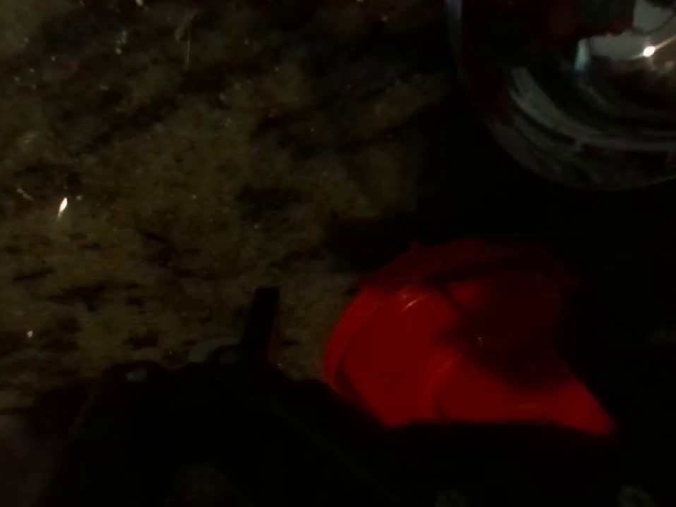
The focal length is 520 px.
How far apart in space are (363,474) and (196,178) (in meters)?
0.157

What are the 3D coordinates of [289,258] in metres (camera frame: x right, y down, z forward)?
(-0.022, 0.002, 0.235)

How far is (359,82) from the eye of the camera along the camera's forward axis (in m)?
0.194

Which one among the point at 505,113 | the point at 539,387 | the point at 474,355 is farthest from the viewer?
the point at 539,387

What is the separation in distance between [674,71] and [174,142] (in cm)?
16.7

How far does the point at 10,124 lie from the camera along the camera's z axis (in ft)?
0.595

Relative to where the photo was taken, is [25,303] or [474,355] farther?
[474,355]

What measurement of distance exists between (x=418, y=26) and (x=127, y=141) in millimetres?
115

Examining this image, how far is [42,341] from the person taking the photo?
239 millimetres

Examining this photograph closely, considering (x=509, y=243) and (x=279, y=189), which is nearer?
(x=279, y=189)

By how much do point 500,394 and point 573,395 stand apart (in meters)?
0.045

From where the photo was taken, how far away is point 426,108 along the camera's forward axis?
204 millimetres

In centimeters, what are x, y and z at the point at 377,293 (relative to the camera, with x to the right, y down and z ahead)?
(1.9, 1.9, 24.7)

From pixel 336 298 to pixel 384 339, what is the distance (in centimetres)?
3.2

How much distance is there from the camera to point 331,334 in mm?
265

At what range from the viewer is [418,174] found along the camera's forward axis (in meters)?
0.221

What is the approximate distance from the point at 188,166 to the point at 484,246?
0.444 feet

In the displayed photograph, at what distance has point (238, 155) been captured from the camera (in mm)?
202

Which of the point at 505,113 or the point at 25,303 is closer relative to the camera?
the point at 505,113

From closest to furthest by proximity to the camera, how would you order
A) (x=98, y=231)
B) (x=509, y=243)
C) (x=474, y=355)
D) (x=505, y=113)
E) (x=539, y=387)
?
1. (x=505, y=113)
2. (x=98, y=231)
3. (x=509, y=243)
4. (x=474, y=355)
5. (x=539, y=387)

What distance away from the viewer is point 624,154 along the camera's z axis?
0.509ft

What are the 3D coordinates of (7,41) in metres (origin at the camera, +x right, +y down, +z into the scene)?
(-0.108, -0.069, 0.166)

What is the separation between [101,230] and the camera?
0.211 metres
